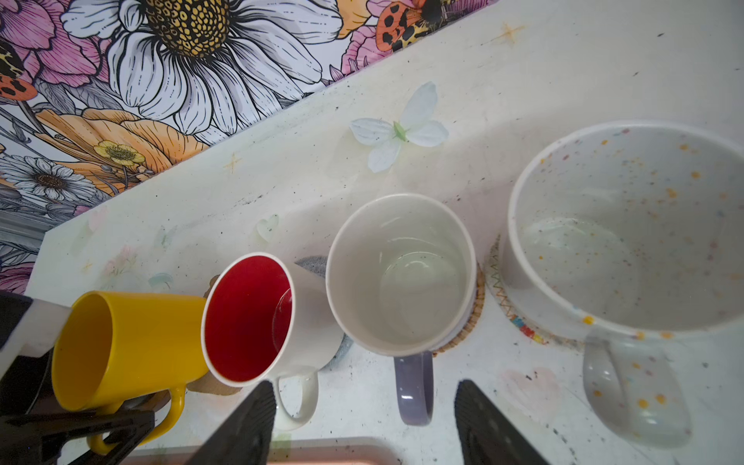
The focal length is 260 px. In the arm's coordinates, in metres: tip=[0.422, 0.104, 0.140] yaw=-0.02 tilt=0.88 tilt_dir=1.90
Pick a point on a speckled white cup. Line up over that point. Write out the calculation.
Speckled white cup: pixel (627, 242)
Spot straight below the gripper: (403, 377)
Offset right in the picture ≈ 0.137 m
Offset up in the picture ≈ 0.075 m
Picture right, in the arm's axes = (cos(yaw), sin(yaw)) = (cos(-0.02), sin(-0.02)) = (1.000, -0.020)
Picture up, in the arm's axes = (-sin(yaw), cos(yaw)) = (0.020, 1.000)
Move = offset right × picture right + offset up × picture up = 0.137 × (1.000, -0.020) + 0.075 × (0.020, 1.000) = (0.139, 0.072) m
New position = tip + move = (0.422, 0.104) + (0.139, 0.072) = (0.561, 0.176) m
Length of the move = √(0.139² + 0.072²) = 0.157 m
Lined up before the move (within 0.02 m)? 0.157 ≥ 0.02, so no
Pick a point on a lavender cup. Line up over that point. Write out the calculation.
Lavender cup: pixel (402, 274)
Spot straight below the gripper: (403, 377)
Offset right in the picture ≈ -0.015 m
Offset up in the picture ≈ 0.069 m
Picture right, in the arm's axes = (cos(yaw), sin(yaw)) = (cos(-0.02), sin(-0.02)) = (1.000, -0.020)
Picture up, in the arm's axes = (-sin(yaw), cos(yaw)) = (0.020, 1.000)
Move = offset right × picture right + offset up × picture up = -0.015 × (1.000, -0.020) + 0.069 × (0.020, 1.000) = (-0.014, 0.069) m
New position = tip + move = (0.422, 0.104) + (-0.014, 0.069) = (0.408, 0.173) m
Length of the move = √((-0.014)² + 0.069²) = 0.070 m
Lined up before the move (within 0.02 m)? 0.070 ≥ 0.02, so no
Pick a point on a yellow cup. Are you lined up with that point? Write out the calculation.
Yellow cup: pixel (128, 347)
Spot straight below the gripper: (403, 377)
Offset right in the picture ≈ -0.190 m
Offset up in the picture ≈ 0.011 m
Picture right, in the arm's axes = (cos(yaw), sin(yaw)) = (cos(-0.02), sin(-0.02)) = (1.000, -0.020)
Picture up, in the arm's axes = (-sin(yaw), cos(yaw)) = (0.020, 1.000)
Move = offset right × picture right + offset up × picture up = -0.190 × (1.000, -0.020) + 0.011 × (0.020, 1.000) = (-0.190, 0.015) m
New position = tip + move = (0.422, 0.104) + (-0.190, 0.015) = (0.232, 0.119) m
Length of the move = √((-0.190)² + 0.015²) = 0.191 m
Lined up (within 0.02 m)? 0.191 ≥ 0.02, so no
